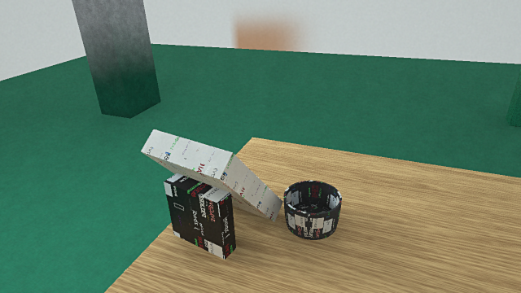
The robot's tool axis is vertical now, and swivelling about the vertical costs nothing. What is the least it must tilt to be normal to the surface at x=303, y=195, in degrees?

85

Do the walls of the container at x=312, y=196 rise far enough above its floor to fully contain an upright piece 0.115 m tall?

No.

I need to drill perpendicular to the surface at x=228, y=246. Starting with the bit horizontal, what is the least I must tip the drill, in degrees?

0

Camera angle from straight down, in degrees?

62

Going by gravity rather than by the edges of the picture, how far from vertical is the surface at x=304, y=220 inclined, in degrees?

2

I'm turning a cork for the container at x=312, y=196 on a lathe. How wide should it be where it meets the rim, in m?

0.098

